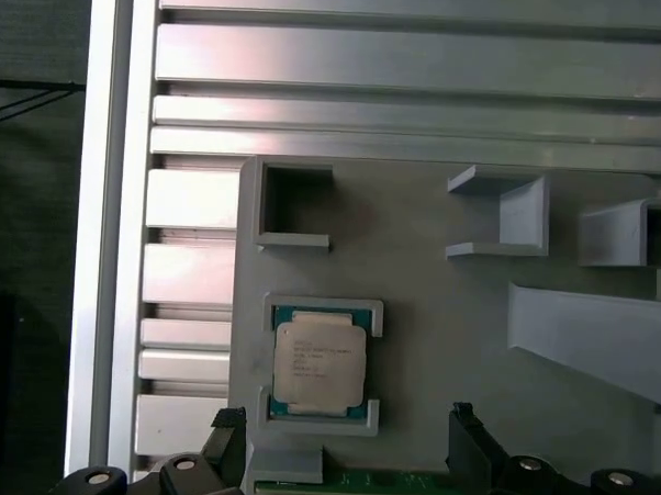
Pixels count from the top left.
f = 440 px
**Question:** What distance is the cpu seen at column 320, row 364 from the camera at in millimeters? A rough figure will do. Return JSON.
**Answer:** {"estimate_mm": 206}

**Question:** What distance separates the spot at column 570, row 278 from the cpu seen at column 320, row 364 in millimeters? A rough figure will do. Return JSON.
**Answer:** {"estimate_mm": 136}

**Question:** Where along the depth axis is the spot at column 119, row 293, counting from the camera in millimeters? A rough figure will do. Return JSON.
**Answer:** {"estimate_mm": 228}

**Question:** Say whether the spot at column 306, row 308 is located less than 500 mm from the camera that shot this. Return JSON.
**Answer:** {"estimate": true}

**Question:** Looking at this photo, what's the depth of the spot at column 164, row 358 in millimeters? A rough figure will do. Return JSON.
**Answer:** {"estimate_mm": 227}

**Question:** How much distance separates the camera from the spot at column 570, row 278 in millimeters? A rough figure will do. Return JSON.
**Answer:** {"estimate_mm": 226}

